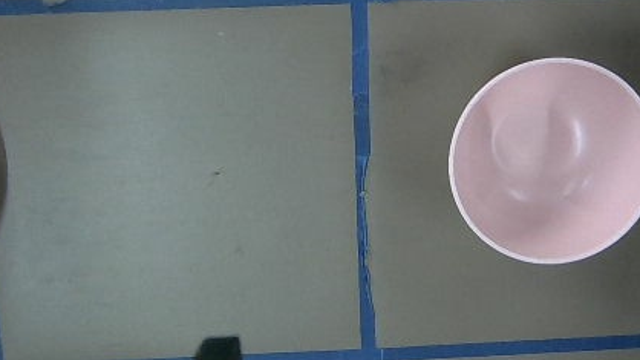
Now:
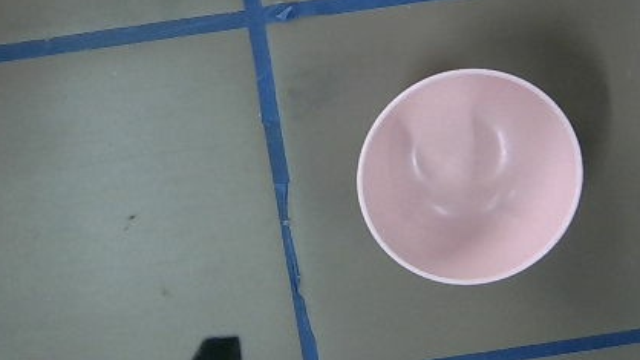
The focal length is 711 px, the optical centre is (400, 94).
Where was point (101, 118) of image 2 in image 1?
[202, 75]
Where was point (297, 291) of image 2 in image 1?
[364, 262]
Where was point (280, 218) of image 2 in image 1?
[357, 189]
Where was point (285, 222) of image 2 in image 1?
[361, 194]
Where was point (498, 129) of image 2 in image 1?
[573, 123]
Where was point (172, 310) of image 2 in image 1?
[241, 268]
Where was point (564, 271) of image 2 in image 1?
[617, 268]
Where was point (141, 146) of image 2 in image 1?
[235, 105]
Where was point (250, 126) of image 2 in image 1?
[340, 97]
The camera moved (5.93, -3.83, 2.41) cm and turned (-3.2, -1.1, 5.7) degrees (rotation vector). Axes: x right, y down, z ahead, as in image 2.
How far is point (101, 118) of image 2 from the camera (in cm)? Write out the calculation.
Match in image 1: (202, 75)
Lens distortion: small
With the camera's turn undone = (202, 75) rotated by (3.2, 1.1, -5.7) degrees = (213, 54)
Shift in x = 213 - 101 = 112 px
Pixels from centre = 213 - 400 = -187 px
Depth = (focal length · move right - pixels from centre · move ahead) / shift = (711 · 5.93 - (-187) · 2.41) / 112 = (4216.23 - (-450.67)) / 112 = 4666.9 / 112 = 41.7 cm
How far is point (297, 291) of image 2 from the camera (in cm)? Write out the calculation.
Match in image 1: (364, 262)
Lens distortion: small
With the camera's turn undone = (364, 262) rotated by (3.2, 1.1, -5.7) degrees = (393, 223)
Shift in x = 393 - 297 = 96 px
Pixels from centre = 393 - 400 = -7 px
Depth = (focal length · move right - pixels from centre · move ahead) / shift = (711 · 5.93 - (-7) · 2.41) / 96 = (4216.23 - (-16.87)) / 96 = 4233.1 / 96 = 44.1 cm
